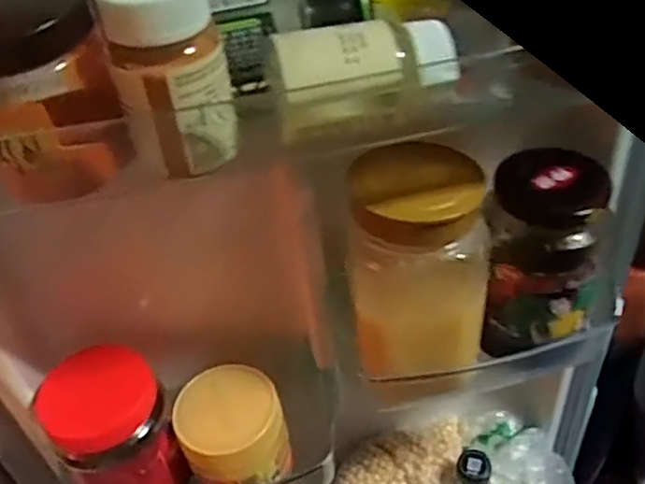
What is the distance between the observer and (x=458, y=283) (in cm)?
36.5

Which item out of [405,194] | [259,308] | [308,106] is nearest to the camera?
[308,106]

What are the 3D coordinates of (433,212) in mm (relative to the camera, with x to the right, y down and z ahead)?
(57, -15, 333)

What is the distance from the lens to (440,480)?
580mm

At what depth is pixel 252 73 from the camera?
0.311m

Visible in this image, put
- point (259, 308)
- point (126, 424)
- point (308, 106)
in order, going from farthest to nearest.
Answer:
point (259, 308) > point (126, 424) > point (308, 106)

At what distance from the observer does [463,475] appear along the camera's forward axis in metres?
0.555

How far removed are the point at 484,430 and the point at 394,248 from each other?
357 millimetres

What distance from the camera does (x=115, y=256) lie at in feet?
1.376

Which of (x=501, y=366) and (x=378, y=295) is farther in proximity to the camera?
(x=501, y=366)

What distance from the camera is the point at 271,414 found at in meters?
0.435

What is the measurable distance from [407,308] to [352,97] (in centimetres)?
14.8

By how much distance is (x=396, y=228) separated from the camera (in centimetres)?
33.7

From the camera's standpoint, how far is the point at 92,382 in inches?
16.00

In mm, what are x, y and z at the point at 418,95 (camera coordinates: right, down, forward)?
(41, -63, 276)

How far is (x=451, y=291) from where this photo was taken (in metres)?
0.367

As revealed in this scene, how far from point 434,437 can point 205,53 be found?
464 millimetres

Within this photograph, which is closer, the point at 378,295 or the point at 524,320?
the point at 378,295

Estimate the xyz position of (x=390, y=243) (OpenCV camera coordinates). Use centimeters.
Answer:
(3.7, 0.1, 34.9)

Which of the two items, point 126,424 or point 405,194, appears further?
point 126,424

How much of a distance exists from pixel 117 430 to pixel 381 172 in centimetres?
22.8

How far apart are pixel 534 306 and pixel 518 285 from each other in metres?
0.020

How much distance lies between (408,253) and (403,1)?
0.135 meters
